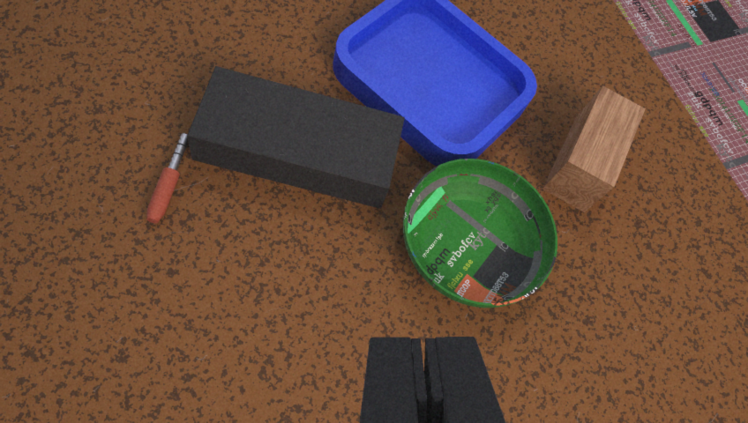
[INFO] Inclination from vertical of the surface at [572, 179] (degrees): 0
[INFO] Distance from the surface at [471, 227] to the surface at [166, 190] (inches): 8.1
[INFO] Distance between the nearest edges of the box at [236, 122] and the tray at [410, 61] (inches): 0.2
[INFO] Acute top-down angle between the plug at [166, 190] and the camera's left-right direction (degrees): 79
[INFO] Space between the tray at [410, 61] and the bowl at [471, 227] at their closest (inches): 0.3
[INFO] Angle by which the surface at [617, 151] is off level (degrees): 0
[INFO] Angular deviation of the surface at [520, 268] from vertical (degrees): 55
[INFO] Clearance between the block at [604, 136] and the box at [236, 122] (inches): 4.6
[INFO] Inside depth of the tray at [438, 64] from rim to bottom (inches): 0.6
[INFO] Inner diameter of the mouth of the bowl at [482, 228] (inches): 4.0
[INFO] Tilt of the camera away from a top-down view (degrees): 27
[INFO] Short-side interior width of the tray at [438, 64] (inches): 3.7
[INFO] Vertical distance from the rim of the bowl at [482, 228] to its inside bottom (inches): 1.0
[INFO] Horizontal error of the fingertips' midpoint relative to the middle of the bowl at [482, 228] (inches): 6.4
